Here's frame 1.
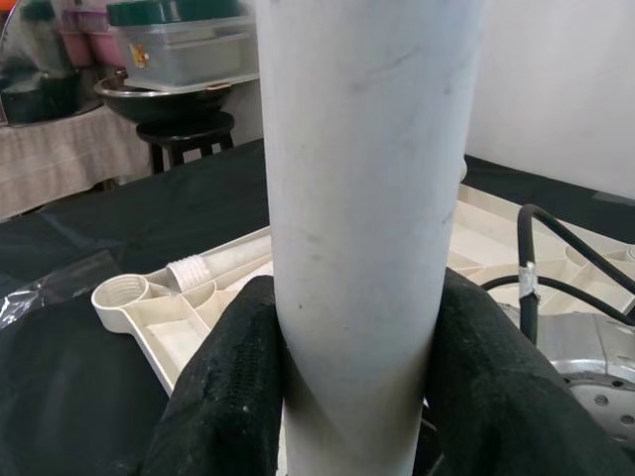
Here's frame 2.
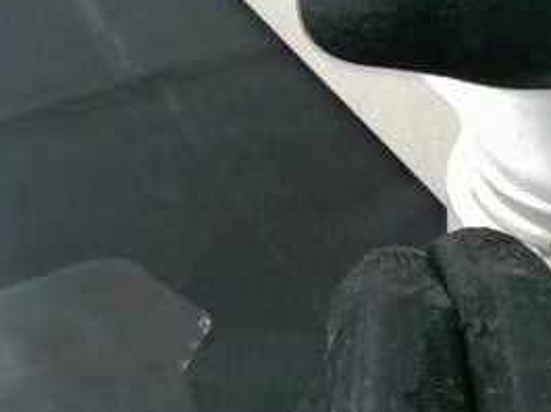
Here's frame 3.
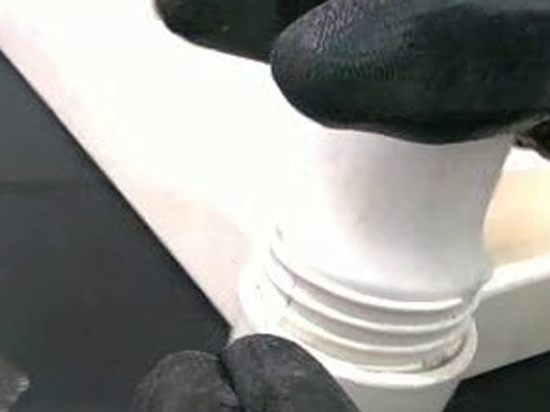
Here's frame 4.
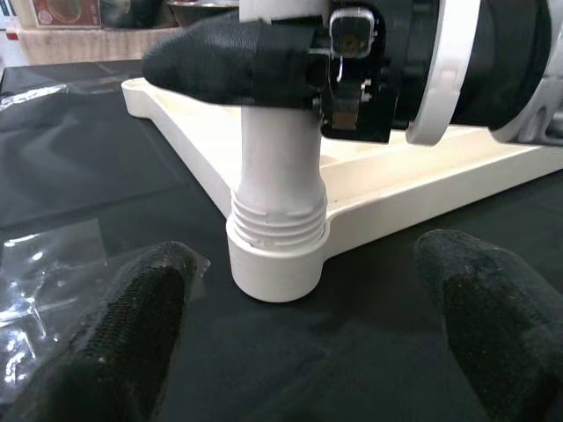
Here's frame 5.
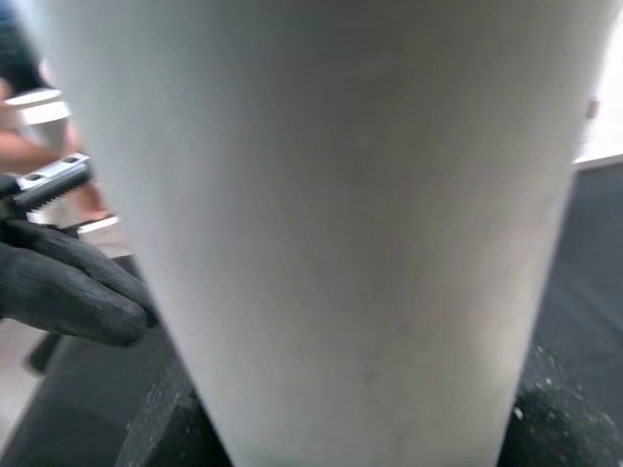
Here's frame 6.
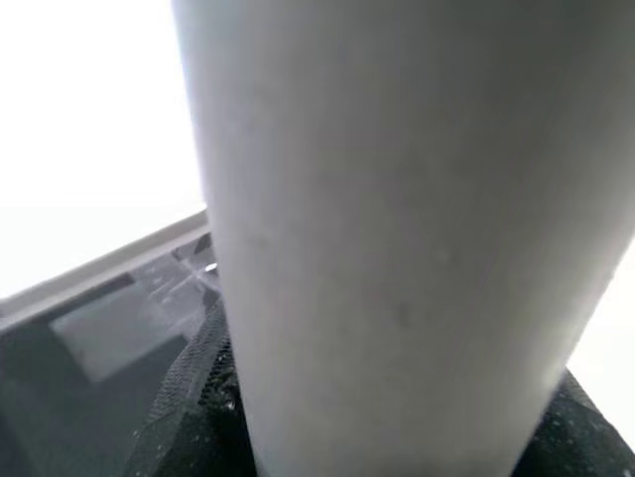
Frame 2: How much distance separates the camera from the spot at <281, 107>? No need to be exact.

~25cm

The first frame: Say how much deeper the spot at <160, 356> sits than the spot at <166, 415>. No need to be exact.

~24cm

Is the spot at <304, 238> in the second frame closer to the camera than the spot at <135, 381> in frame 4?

no

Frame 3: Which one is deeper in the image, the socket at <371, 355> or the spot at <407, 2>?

the socket at <371, 355>

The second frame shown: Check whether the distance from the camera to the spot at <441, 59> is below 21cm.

yes

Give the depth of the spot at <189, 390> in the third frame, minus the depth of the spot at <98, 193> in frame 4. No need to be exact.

-22cm

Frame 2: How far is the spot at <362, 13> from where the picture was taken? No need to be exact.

~9cm

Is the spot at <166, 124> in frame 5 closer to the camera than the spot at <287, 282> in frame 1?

yes

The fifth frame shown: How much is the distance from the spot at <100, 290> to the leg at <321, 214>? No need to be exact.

~13cm

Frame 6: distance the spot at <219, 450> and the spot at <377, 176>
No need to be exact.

~5cm

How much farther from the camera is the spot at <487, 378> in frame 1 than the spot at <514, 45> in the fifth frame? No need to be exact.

2cm

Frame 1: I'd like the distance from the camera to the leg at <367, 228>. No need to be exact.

~6cm

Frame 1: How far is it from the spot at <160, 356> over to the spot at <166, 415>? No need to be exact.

~26cm

